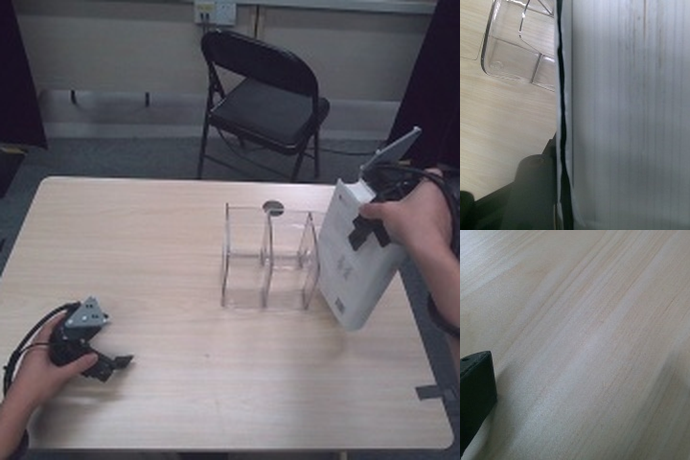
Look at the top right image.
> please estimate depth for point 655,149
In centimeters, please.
Approx. 6.0 centimeters.
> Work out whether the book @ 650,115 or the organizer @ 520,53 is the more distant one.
The organizer.
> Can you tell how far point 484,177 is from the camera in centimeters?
Approx. 35.6 centimeters.
